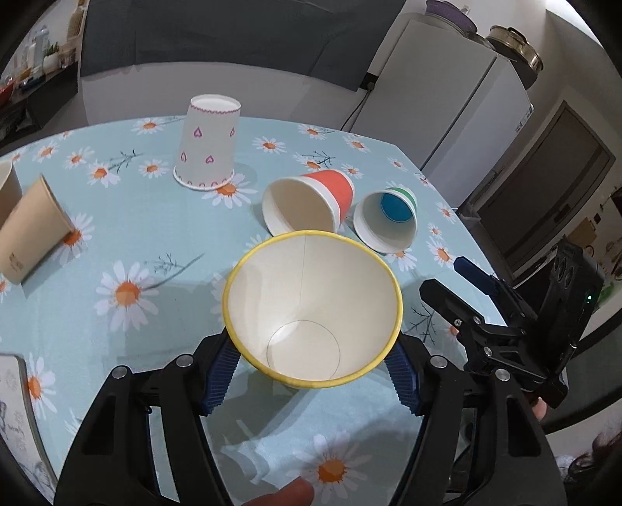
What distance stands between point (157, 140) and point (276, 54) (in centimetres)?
67.9

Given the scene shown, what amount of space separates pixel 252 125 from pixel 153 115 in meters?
0.63

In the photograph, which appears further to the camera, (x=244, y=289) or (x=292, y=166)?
(x=292, y=166)

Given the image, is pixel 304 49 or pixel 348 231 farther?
pixel 304 49

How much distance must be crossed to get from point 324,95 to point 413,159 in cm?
46.0

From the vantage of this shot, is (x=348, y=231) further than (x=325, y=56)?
No

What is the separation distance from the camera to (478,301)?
309mm

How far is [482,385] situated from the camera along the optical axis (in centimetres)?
6.2

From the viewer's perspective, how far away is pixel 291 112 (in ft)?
2.89

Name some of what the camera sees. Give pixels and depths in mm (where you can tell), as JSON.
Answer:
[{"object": "tan cup", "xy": [31, 229]}, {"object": "yellow-rimmed cup", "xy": [311, 311], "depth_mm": 137}]

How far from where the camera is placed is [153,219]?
0.635 feet

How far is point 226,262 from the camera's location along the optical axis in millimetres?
199

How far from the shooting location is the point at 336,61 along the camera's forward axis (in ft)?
2.38

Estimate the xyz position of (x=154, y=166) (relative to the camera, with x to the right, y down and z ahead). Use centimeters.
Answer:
(-18.9, -10.6, 23.1)

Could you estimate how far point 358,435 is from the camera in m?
0.15

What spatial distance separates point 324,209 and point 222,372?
0.15m

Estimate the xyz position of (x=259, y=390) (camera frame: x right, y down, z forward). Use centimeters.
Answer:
(-3.6, 9.6, 14.8)

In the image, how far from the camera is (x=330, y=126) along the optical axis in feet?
3.29
